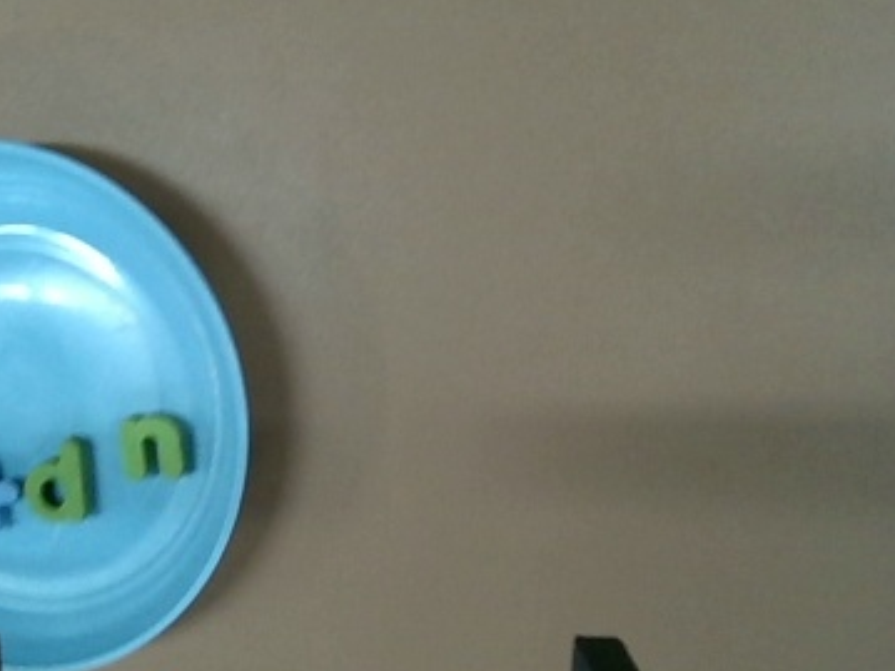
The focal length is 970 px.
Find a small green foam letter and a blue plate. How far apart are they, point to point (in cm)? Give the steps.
Small green foam letter: pixel (158, 445), depth ≈ 36.0 cm
Blue plate: pixel (3, 415), depth ≈ 37.5 cm
Difference in the image plane ≈ 6.4 cm
Depth difference = 37.5 - 36.0 = 1.5 cm
Distance = √(difference in the image plane² + depth difference²) = √(6.4² + 1.5²) = 6.6 cm
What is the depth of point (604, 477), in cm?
33.2
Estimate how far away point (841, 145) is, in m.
0.303
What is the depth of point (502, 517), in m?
0.342
